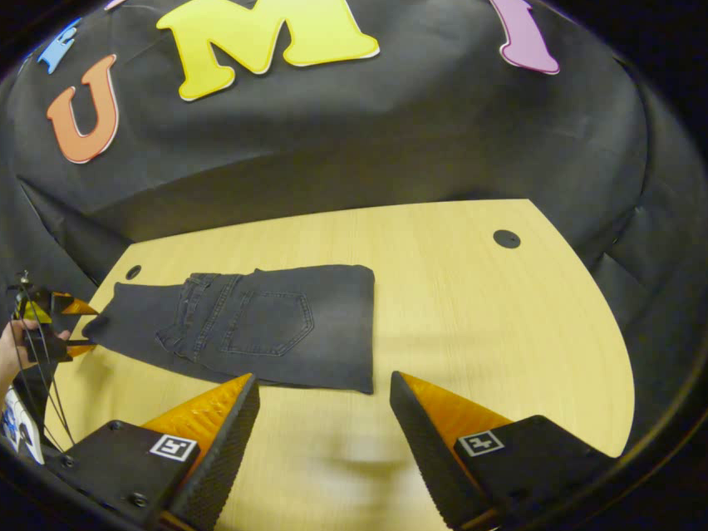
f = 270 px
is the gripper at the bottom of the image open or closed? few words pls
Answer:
open, jaws apart
what depth is the jeans at (253, 322) at
Answer:
330 millimeters.
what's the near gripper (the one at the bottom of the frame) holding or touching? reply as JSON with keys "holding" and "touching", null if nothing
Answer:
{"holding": null, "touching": null}
how far is it point (336, 136) to the counter at (453, 297)
Answer:
366 millimeters.
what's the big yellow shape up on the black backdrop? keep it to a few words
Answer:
a letter M
